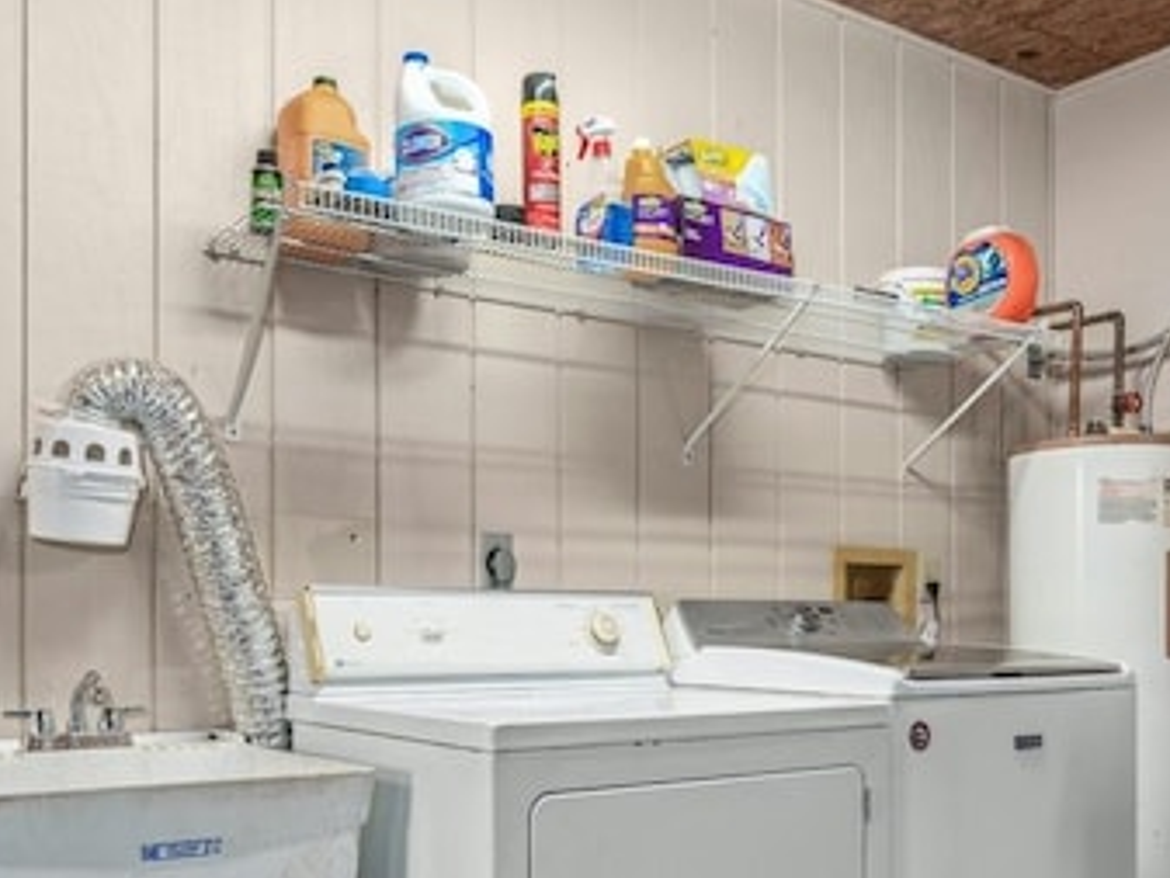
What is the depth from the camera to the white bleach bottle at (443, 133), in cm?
207.0
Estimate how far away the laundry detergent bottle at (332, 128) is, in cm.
206.4
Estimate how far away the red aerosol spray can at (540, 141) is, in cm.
225.8
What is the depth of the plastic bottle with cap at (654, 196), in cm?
231.2
